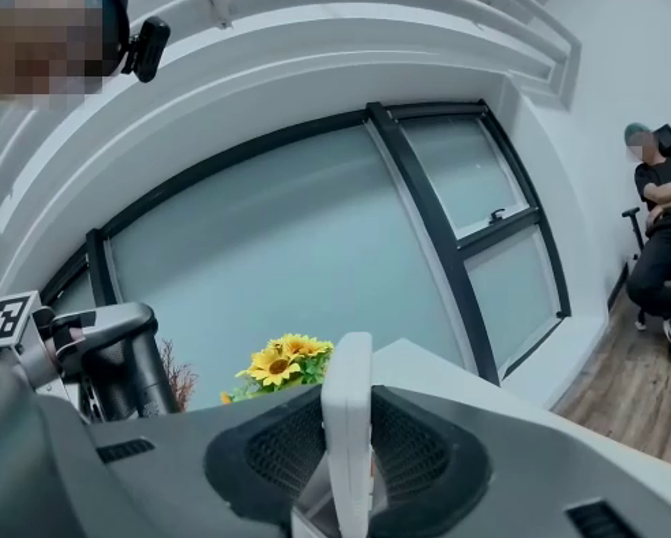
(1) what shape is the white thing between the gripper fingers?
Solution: long and slim with rounded corners
(2) How far does point (510, 170) sit from the point @ (352, 408) (centimeters)?
Solution: About 169.3 cm.
(3) depth from camera for the point @ (352, 408)
I need it in centimeters.
Solution: 8.7 cm.
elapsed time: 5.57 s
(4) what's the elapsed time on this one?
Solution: The elapsed time is 5.57 s.
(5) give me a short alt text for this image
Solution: A wrist camera view of a gripper holding a slim white object in front of a large frosted window.
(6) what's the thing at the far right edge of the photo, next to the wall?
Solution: It's a seated person dressed in dark clothes with their arms folded.
(7) Range to point (510, 170) (centimeters)?
Solution: 105.4 cm or so.
